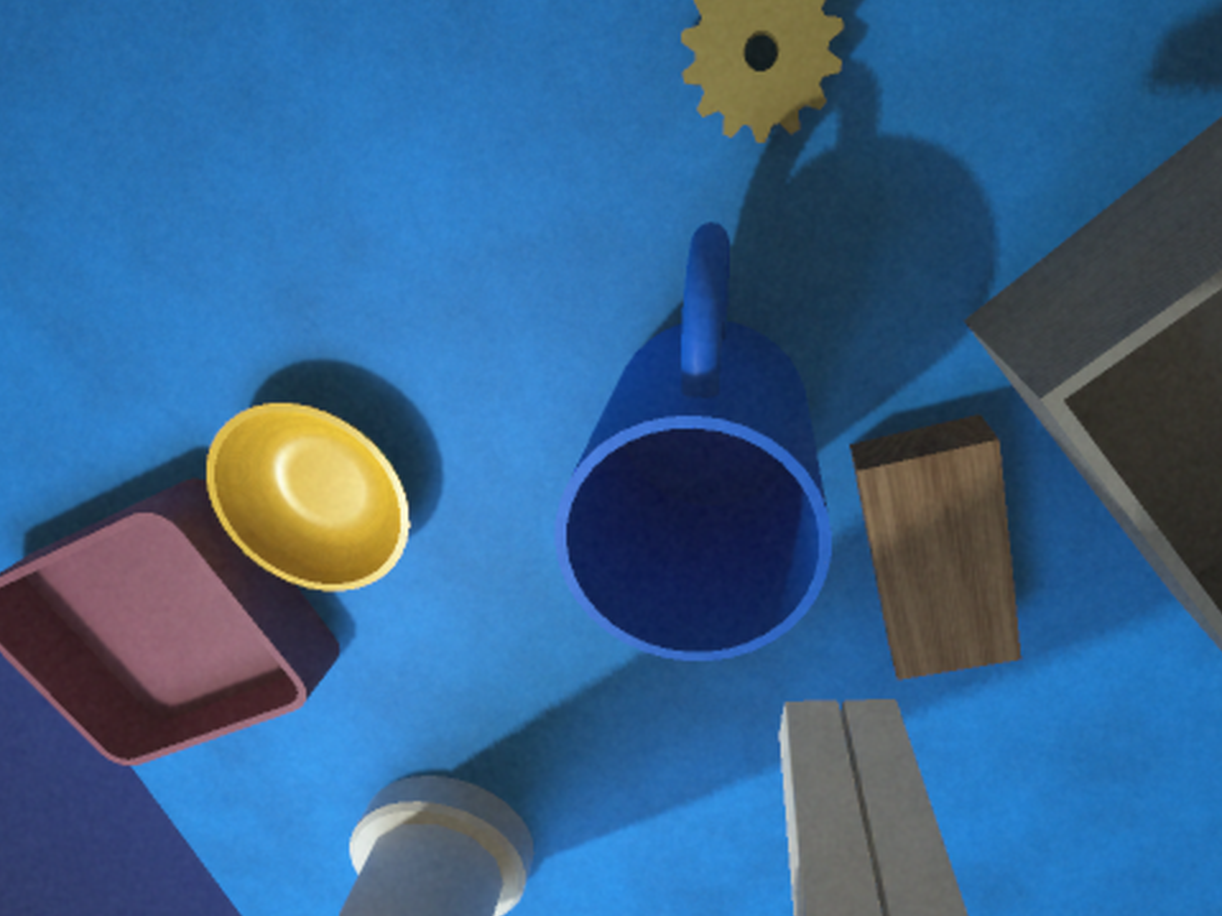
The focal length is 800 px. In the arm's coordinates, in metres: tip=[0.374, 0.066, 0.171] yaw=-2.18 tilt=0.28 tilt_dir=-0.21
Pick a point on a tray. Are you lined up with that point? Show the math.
Tray: at (156, 628)
Going straight down, the gripper lands at: (793, 402)
Error right in the image: about -0.278 m
Error up in the image: about -0.111 m
Image right, in the arm's axes = (cos(yaw), sin(yaw)) = (cos(-2.18), sin(-2.18)) = (-0.572, -0.820)
Image up, in the arm's axes = (-sin(yaw), cos(yaw)) = (0.820, -0.572)
Move = error right * image right + error up * image up = -0.278 * (-0.572, -0.820) + (-0.111) * (0.820, -0.572) = (0.068, 0.291) m
New position = tip + move = (0.374, 0.066) + (0.068, 0.291) = (0.442, 0.357) m
Length of the move = sqrt(0.068^2 + 0.291^2) = 0.299 m
Lined up (within 0.02 m)? 0.299 >= 0.02, so no
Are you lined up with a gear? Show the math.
Gear: at (769, 14)
Going straight down, the gripper lands at: (793, 402)
Error right in the image: about -0.014 m
Error up in the image: about 0.113 m
Image right, in the arm's axes = (cos(yaw), sin(yaw)) = (cos(-2.18), sin(-2.18)) = (-0.572, -0.820)
Image up, in the arm's axes = (-sin(yaw), cos(yaw)) = (0.820, -0.572)
Move = error right * image right + error up * image up = -0.014 * (-0.572, -0.820) + 0.113 * (0.820, -0.572) = (0.101, -0.053) m
New position = tip + move = (0.374, 0.066) + (0.101, -0.053) = (0.475, 0.013) m
Length of the move = sqrt(0.101^2 + (-0.053)^2) = 0.114 m
Lined up (within 0.02 m)? 0.114 >= 0.02, so no
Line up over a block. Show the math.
Block: at (940, 547)
Going straight down, the gripper lands at: (793, 402)
Error right in the image: about 0.053 m
Error up in the image: about -0.044 m
Image right, in the arm's axes = (cos(yaw), sin(yaw)) = (cos(-2.18), sin(-2.18)) = (-0.572, -0.820)
Image up, in the arm's axes = (-sin(yaw), cos(yaw)) = (0.820, -0.572)
Move = error right * image right + error up * image up = 0.053 * (-0.572, -0.820) + (-0.044) * (0.820, -0.572) = (-0.066, -0.018) m
New position = tip + move = (0.374, 0.066) + (-0.066, -0.018) = (0.308, 0.048) m
Length of the move = sqrt((-0.066)^2 + (-0.018)^2) = 0.068 m
Lined up to begin with (within 0.02 m)? 0.068 >= 0.02, so no
